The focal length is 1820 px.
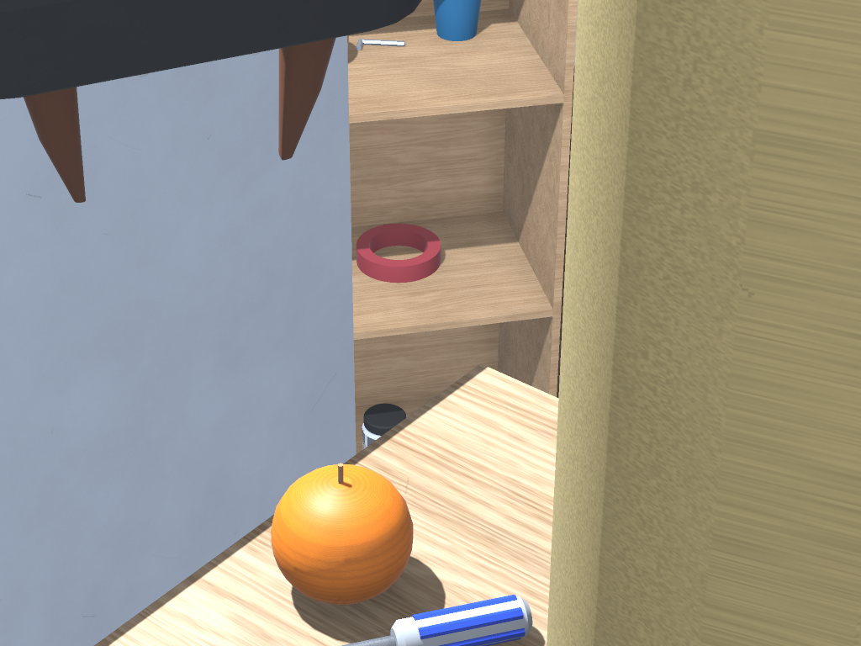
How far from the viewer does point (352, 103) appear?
81.64 inches

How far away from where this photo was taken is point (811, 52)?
179mm

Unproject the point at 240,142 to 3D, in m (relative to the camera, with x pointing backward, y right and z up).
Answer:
(-0.953, -0.099, 0.095)

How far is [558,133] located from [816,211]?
1964 millimetres

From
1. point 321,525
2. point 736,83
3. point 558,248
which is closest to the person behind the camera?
point 736,83

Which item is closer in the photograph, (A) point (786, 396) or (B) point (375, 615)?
(A) point (786, 396)

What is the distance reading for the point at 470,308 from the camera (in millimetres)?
2258

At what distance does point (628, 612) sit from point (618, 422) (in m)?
0.028

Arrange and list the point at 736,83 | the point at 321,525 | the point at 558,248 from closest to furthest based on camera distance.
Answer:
the point at 736,83 → the point at 321,525 → the point at 558,248

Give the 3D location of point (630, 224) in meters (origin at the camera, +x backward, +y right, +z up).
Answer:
(-0.206, 0.023, 0.011)

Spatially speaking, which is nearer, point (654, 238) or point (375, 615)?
point (654, 238)

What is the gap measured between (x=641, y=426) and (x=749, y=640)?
2.9 centimetres

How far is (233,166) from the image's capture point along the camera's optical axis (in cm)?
95.5

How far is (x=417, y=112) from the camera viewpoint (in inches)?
81.37

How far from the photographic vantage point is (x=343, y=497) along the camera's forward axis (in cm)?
82.5

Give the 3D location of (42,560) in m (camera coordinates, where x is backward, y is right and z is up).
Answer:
(-0.943, -0.201, -0.123)

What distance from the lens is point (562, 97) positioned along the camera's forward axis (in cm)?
209.8

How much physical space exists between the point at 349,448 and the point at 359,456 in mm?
193

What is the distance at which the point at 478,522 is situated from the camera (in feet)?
2.968

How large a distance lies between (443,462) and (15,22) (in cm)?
49.1

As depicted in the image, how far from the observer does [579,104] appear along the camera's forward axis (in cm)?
21.6
